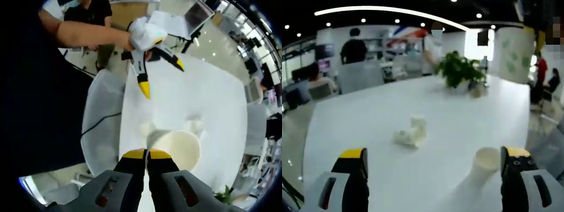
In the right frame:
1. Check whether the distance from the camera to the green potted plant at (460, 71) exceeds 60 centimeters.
yes
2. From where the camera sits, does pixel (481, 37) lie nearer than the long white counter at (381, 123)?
no
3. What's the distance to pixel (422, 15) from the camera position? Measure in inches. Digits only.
130.3
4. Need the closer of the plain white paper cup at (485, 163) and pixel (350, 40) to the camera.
plain white paper cup at (485, 163)
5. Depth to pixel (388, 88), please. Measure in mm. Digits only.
1017
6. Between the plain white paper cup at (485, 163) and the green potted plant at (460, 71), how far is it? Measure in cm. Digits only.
67.1
